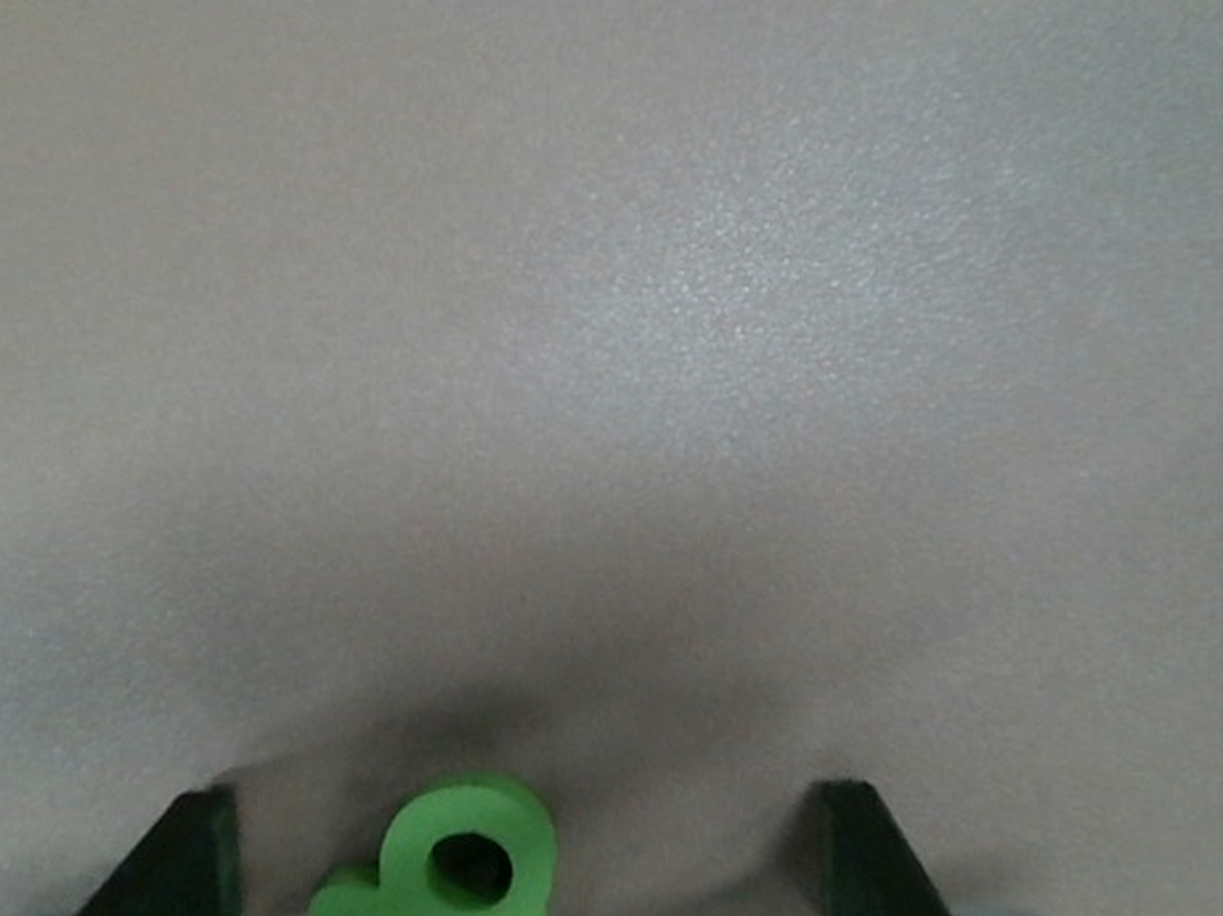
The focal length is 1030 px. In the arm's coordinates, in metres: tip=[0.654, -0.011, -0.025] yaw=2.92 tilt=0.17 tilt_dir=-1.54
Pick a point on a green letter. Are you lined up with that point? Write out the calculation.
Green letter: at (449, 872)
Spot straight below the gripper: (530, 803)
Offset right in the image: about -0.010 m
Offset up in the image: about -0.004 m
Image right, in the arm's axes = (cos(yaw), sin(yaw)) = (cos(2.92), sin(2.92)) = (-0.976, 0.220)
Image up, in the arm's axes = (-sin(yaw), cos(yaw)) = (-0.220, -0.976)
Move = offset right * image right + offset up * image up = -0.010 * (-0.976, 0.220) + (-0.004) * (-0.220, -0.976) = (0.011, 0.002) m
Target = tip + move = (0.654, -0.011) + (0.011, 0.002) = (0.665, -0.009) m
Distance to move = sqrt(0.011^2 + 0.002^2) = 0.011 m
Lined up (within 0.02 m)? 0.011 < 0.02, so yes
